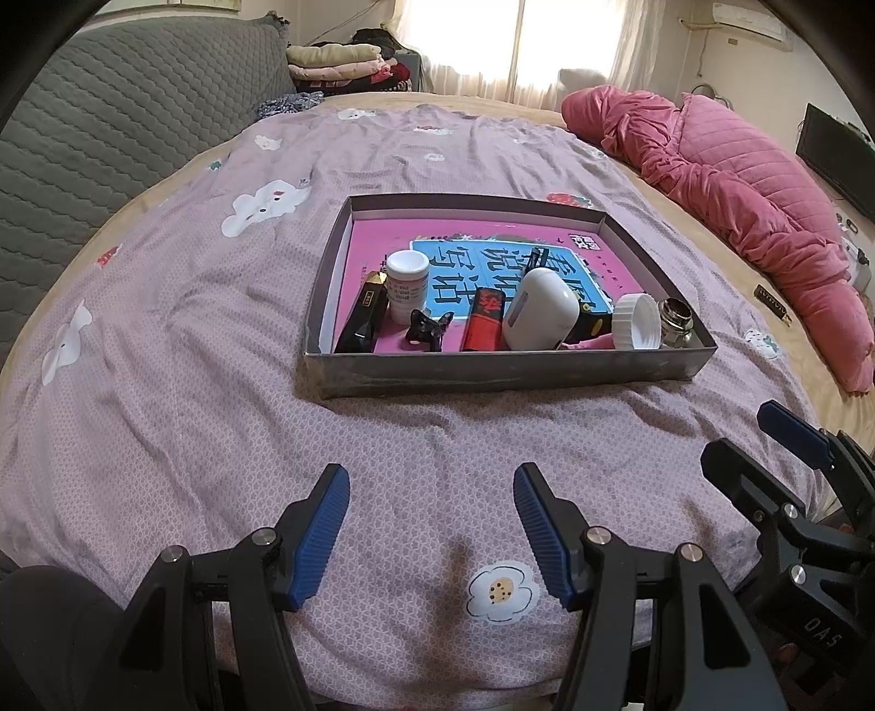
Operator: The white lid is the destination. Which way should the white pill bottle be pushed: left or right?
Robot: right
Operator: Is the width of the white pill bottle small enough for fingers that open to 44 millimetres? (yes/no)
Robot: yes
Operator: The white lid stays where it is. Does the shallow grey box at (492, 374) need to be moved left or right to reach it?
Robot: right
